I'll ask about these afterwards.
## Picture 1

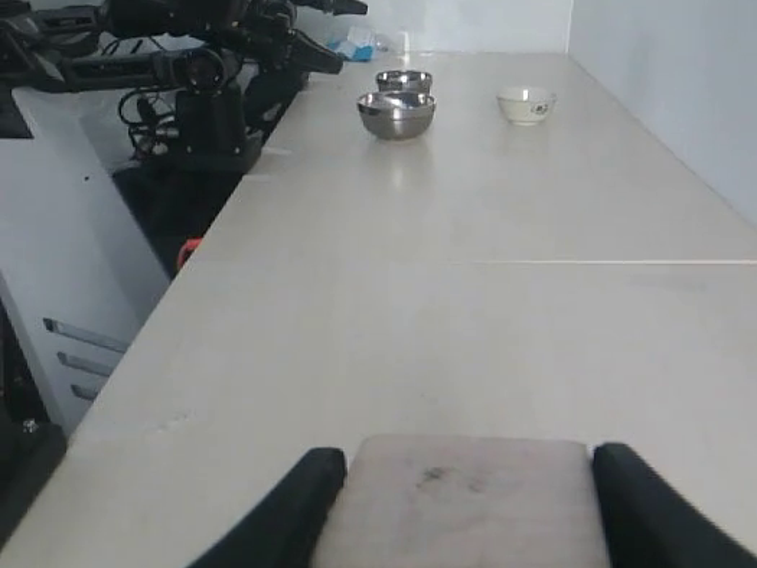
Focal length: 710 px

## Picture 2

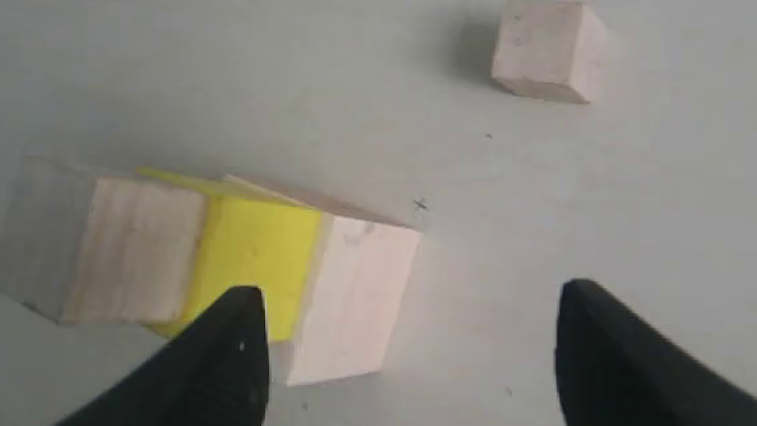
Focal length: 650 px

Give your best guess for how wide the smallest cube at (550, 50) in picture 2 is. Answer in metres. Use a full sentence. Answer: From the image, the width of the smallest cube at (550, 50) in picture 2 is estimated at 0.06 m.
